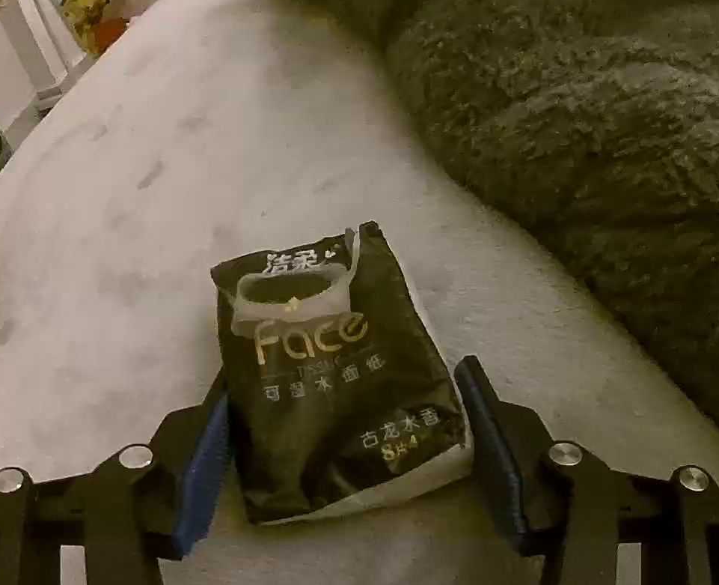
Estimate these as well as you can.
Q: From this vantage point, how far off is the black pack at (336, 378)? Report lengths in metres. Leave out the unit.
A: 0.106
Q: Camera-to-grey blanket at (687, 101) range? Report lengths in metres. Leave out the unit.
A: 0.094
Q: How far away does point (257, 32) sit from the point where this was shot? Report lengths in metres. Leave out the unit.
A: 0.258
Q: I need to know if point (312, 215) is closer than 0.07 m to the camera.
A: no
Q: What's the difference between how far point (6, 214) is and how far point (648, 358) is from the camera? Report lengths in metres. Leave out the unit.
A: 0.086
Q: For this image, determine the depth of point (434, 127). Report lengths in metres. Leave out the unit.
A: 0.160
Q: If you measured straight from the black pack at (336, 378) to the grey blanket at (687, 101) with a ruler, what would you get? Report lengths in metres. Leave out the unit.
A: 0.119
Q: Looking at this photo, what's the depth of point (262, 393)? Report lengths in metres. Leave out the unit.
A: 0.107
